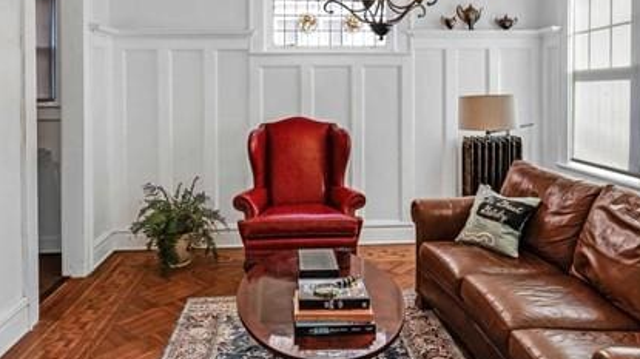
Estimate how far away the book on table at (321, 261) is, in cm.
258.8
